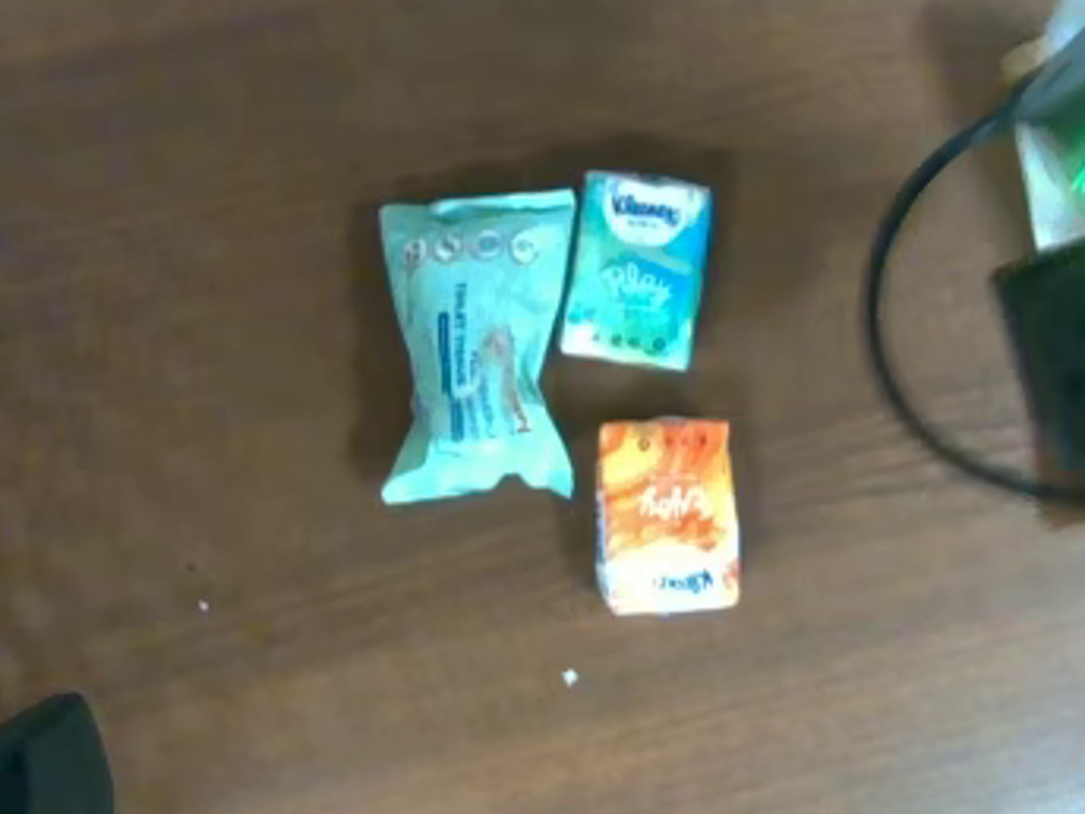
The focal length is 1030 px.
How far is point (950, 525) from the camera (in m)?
0.44
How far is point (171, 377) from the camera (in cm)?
42.3
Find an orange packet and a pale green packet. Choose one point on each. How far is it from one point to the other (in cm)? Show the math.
Orange packet: at (663, 459), depth ~ 40.7 cm
Pale green packet: at (474, 250), depth ~ 39.6 cm
Offset across the image ~ 10.9 cm
Depth offset = 40.7 - 39.6 = 1.1 cm
Total distance = sqrt(offset across the image**2 + depth offset**2) = sqrt(10.9**2 + 1.1**2) = 11.0 cm
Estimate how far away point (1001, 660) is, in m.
0.44
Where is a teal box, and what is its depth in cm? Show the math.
Pixel: (641, 235)
Edges: (623, 359), (651, 179)
Size in pixels = sqrt((651 - 623)**2 + (359 - 179)**2) = 182 px
Physical size ~ 7.4 cm
Depth = focal length * physical size / size in pixels = 1030 * 7.4 / 182 = 41.9 cm
